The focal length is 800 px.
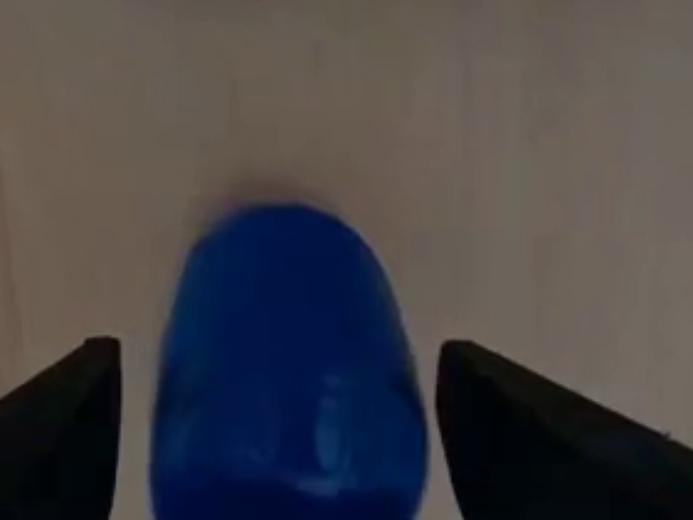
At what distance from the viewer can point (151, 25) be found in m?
0.18

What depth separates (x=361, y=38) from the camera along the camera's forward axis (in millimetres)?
189

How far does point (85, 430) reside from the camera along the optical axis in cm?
7.9

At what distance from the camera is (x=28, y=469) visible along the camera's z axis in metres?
0.07

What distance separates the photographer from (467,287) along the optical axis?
0.672 feet

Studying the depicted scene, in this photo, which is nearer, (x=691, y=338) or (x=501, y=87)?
(x=501, y=87)

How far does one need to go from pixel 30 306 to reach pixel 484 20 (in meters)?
0.13

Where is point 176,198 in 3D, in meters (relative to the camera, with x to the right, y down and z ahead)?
(-0.041, -0.015, 0.188)

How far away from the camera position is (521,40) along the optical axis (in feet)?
0.64

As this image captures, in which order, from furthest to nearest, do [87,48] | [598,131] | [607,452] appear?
[598,131], [87,48], [607,452]

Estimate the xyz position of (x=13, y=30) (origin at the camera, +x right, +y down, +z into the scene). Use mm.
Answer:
(-77, -53, 175)

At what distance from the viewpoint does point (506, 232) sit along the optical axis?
8.04 inches

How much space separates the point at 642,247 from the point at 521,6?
67 mm

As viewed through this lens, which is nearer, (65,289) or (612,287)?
(65,289)

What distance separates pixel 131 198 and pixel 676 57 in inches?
5.31

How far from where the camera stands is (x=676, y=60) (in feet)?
0.67

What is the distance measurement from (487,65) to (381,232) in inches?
1.84

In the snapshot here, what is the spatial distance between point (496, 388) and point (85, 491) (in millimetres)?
47

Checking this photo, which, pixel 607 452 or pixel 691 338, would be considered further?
pixel 691 338

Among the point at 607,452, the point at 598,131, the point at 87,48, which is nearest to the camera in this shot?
the point at 607,452

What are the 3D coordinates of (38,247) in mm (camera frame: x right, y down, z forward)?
(-74, -3, 184)

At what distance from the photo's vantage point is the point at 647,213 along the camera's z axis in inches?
8.28
